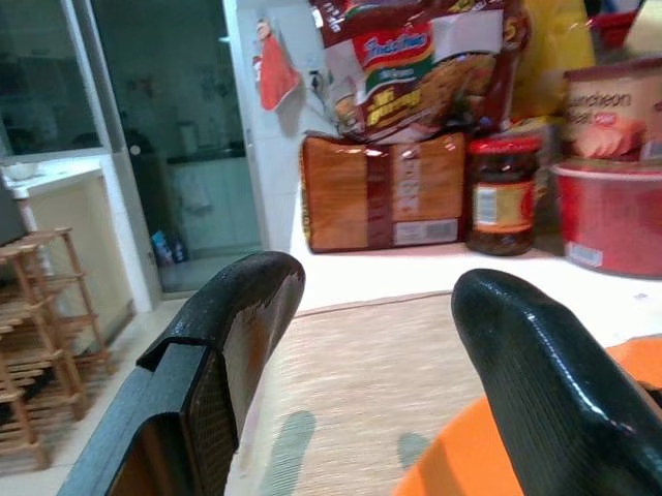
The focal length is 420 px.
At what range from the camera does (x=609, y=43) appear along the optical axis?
436mm

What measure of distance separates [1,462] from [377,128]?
1394mm

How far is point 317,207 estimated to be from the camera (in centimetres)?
44.1

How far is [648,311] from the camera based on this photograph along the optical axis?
28.5 centimetres

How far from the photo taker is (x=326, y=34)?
40.0cm

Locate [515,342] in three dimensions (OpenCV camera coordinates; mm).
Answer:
(33, 17, 76)

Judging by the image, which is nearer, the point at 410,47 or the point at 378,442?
the point at 378,442

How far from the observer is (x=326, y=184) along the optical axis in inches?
16.99

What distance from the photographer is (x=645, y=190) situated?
30.3cm

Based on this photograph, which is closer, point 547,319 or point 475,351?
point 547,319

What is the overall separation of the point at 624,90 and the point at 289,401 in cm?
34.0

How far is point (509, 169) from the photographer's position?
1.243 ft

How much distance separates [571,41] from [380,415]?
0.408 meters

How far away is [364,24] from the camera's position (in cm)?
38.7

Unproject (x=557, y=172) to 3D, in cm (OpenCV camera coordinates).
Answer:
(19.1, -6.7, 35.8)

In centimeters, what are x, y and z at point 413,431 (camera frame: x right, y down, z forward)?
(3.7, 8.7, 19.9)

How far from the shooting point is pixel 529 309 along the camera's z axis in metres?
0.076

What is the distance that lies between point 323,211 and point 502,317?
0.366 m

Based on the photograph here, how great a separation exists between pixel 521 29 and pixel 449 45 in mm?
76

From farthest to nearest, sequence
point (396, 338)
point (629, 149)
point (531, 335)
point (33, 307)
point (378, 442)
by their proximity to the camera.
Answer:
point (33, 307) > point (629, 149) > point (396, 338) > point (378, 442) > point (531, 335)

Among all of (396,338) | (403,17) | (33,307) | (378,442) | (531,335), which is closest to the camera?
(531,335)

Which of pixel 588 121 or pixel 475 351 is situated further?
pixel 588 121

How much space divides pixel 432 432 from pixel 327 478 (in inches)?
2.14
